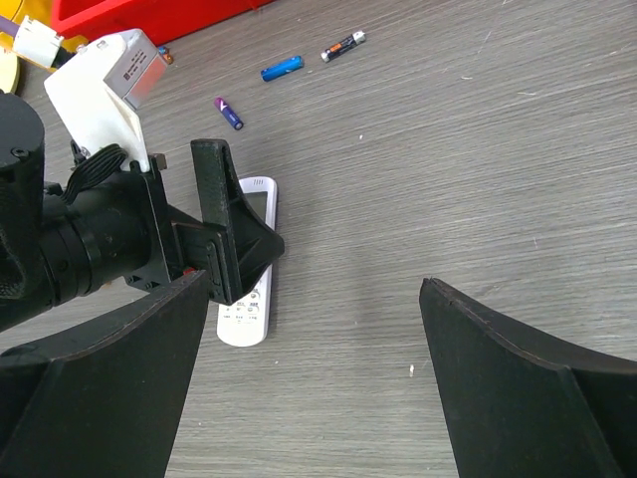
In the left-right direction, how far is the purple battery at pixel column 235, row 121 from the fingers, in inches? Roughly is fine. Reply in plain English.
Just about 3 inches left.

Please estimate how far the white remote control at pixel column 242, row 323 lies ahead of the gripper tips along its pointing axis. Give it in inches. Roughly is fine. Reply in plain English.
3 inches along the approach axis.

Would you need to slide right to line up with the white remote control at pixel column 242, row 323?
nope

how much further forward from the jaw tips to the purple battery at pixel column 235, row 121
Give it in inches. Roughly is fine. Reply in plain English.
10 inches along the approach axis.

